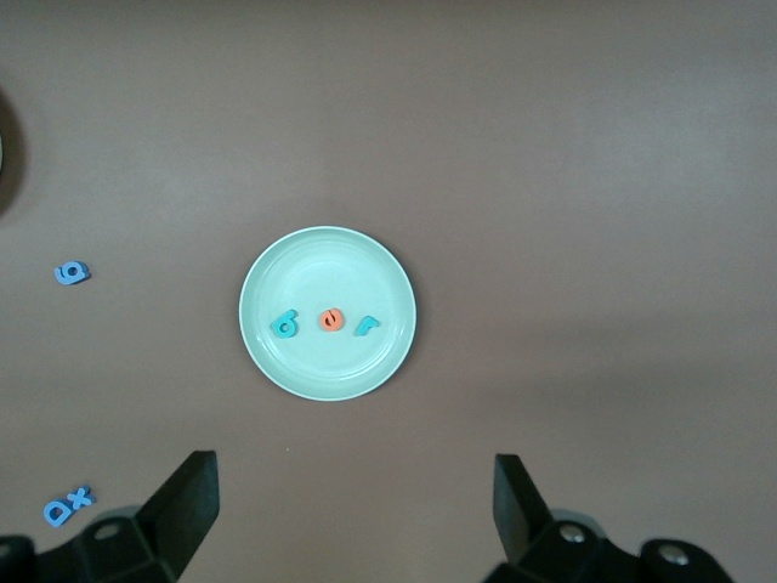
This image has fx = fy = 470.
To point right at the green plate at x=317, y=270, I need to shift 71 millimeters left and 42 millimeters up.
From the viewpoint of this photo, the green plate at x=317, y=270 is 543 millimeters away.
